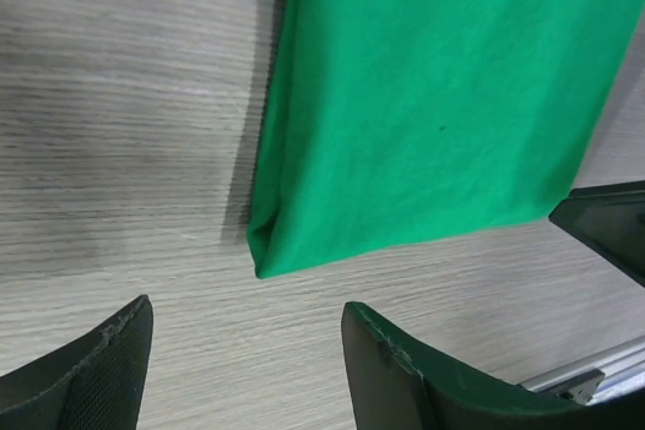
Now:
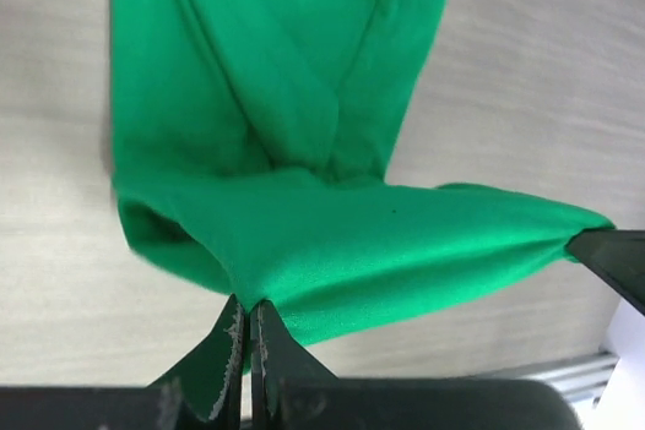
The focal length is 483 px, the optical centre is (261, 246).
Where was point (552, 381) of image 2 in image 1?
[618, 360]
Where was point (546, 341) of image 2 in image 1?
[629, 322]
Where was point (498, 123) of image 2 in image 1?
out of view
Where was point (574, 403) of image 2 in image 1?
[628, 377]
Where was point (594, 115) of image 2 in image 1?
out of view
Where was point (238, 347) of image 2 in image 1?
on the gripper
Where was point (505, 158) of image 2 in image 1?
out of view
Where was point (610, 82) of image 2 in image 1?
out of view
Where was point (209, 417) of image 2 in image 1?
on the gripper
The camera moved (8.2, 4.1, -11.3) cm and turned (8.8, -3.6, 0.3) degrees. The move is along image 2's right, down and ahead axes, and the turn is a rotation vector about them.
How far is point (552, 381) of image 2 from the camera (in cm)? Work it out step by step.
Match in image 1: (618, 360)
Lens distortion: small
Corrected for the turn = (618, 360) rotated by (-8.8, 3.6, -0.3) degrees = (689, 448)
Disparity in x = 689 − 552 = 137 px
Pixels from centre = 689 − 261 = 428 px
Depth = (focal length × move right − pixels from centre × move ahead) ÷ disparity = (483 × 8.2 − 428 × (-11.3)) ÷ 137 = (3960.6 − (-4836.4)) ÷ 137 = 8797 ÷ 137 = 64.2 cm
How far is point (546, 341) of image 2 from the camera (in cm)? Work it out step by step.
Match in image 1: (629, 322)
Lens distortion: small
Corrected for the turn = (629, 322) rotated by (-8.8, 3.6, -0.3) degrees = (696, 405)
Disparity in x = 696 − 546 = 150 px
Pixels from centre = 696 − 261 = 435 px
Depth = (focal length × move right − pixels from centre × move ahead) ÷ disparity = (483 × 8.2 − 435 × (-11.3)) ÷ 150 = (3960.6 − (-4915.5)) ÷ 150 = 8876.1 ÷ 150 = 59.2 cm
